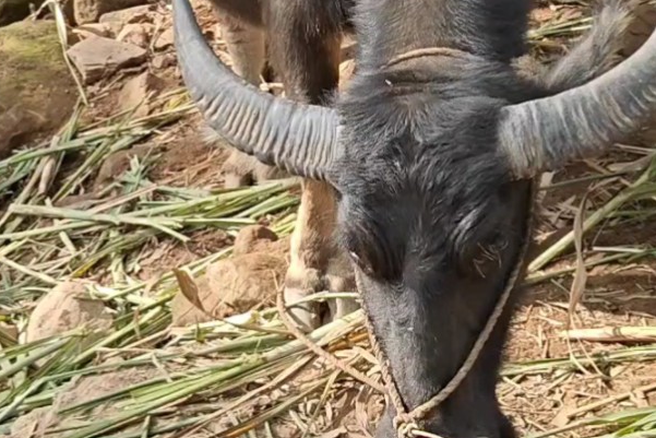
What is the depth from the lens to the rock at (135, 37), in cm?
684.0
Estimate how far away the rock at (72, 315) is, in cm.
455.1
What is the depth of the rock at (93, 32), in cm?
695.3
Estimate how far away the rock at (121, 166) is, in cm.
574.6
